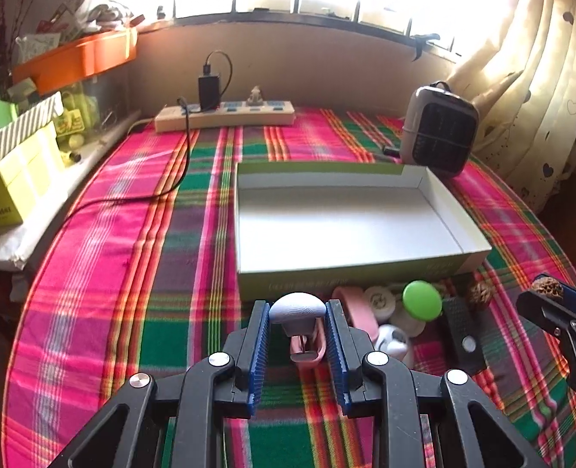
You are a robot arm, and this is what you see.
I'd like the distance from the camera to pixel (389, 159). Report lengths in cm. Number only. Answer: 38.3
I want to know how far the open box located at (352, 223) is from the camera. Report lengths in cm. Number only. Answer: 26.3
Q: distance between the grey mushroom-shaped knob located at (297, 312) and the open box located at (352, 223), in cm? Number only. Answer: 17.3
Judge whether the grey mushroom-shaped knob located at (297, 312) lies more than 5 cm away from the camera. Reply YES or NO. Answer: YES
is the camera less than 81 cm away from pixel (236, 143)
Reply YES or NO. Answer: YES
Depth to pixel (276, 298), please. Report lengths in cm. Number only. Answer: 19.4
